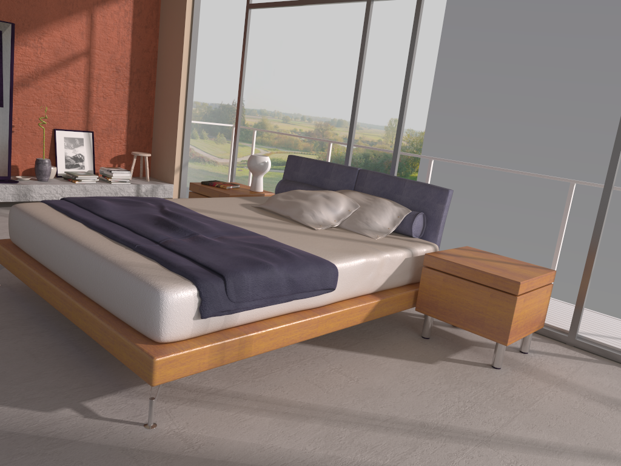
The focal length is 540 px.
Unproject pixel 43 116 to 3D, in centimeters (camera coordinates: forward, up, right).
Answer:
(608, 131, -302)

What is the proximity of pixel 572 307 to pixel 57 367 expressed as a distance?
379cm

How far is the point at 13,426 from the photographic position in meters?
2.10

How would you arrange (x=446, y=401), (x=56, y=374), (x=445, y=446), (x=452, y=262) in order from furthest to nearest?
(x=452, y=262), (x=446, y=401), (x=56, y=374), (x=445, y=446)

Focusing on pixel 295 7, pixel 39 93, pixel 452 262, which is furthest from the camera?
pixel 295 7

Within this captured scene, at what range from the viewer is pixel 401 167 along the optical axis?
24459 mm

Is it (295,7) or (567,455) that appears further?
(295,7)

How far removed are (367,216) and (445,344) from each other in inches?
40.1

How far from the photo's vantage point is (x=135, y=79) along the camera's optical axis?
22.1 ft

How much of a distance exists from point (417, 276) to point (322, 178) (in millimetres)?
1407

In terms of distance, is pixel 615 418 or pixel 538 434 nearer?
pixel 538 434

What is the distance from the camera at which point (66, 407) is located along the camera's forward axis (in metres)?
2.27

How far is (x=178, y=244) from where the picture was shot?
2.74m

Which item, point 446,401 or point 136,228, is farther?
point 136,228

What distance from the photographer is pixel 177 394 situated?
8.14 feet

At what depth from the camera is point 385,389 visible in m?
2.78

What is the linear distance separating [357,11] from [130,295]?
22.7 m

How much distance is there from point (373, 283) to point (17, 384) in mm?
1926

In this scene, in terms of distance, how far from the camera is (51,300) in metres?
2.82

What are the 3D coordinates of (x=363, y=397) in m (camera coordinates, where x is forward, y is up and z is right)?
(2.67, -0.81, 0.26)

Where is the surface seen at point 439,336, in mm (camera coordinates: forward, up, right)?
(3596, -691, 862)

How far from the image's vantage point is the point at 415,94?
23.8 m

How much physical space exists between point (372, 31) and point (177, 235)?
2210 cm
